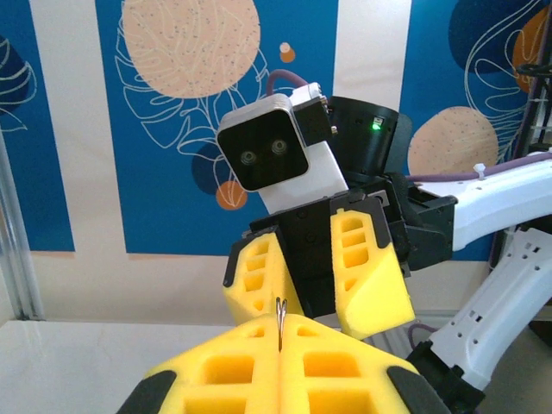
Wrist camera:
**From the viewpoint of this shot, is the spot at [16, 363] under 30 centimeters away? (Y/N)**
N

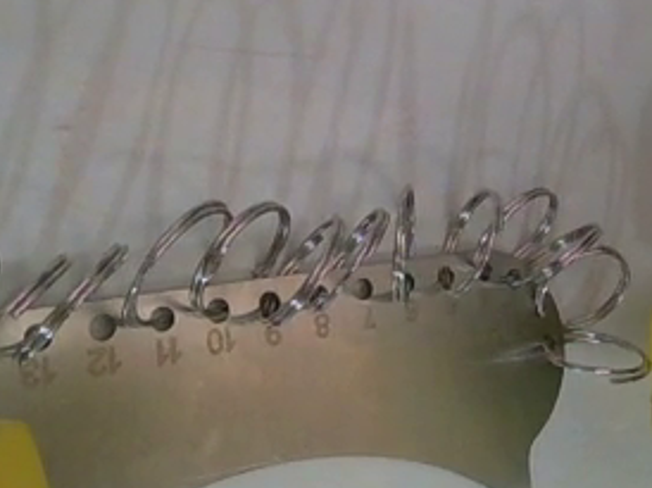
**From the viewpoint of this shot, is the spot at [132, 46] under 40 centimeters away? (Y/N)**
Y

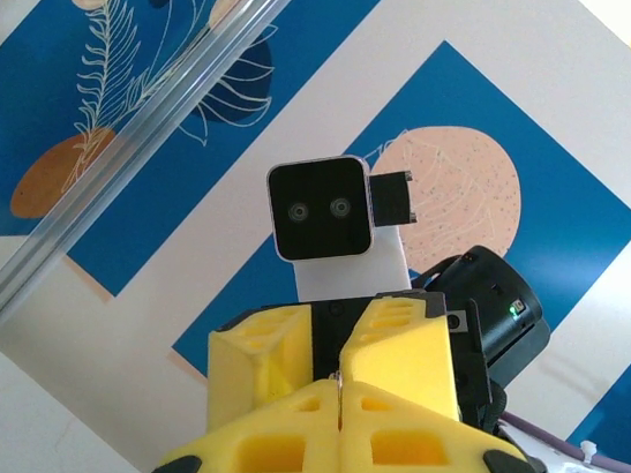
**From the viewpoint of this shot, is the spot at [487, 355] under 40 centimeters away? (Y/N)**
Y

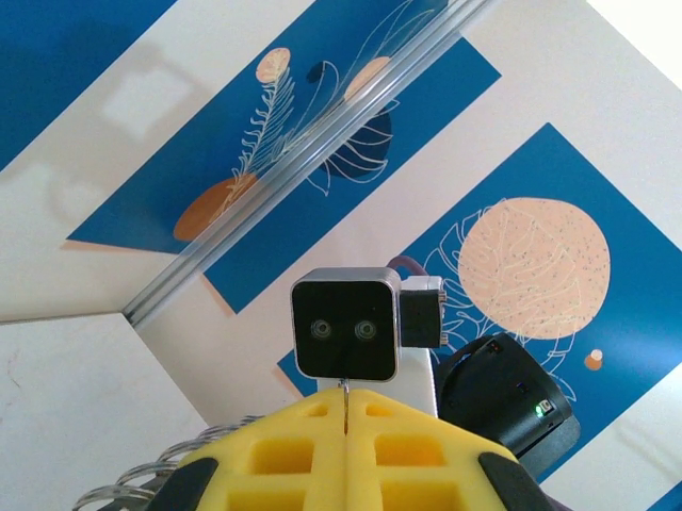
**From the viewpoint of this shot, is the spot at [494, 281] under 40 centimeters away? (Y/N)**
N

